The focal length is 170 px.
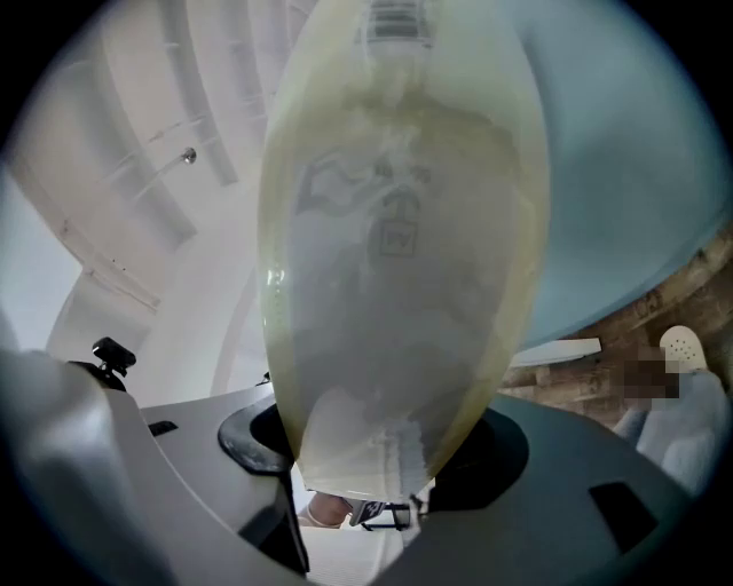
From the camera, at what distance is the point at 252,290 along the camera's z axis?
64.70 inches

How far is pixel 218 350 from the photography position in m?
1.162

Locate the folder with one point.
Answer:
(395, 251)
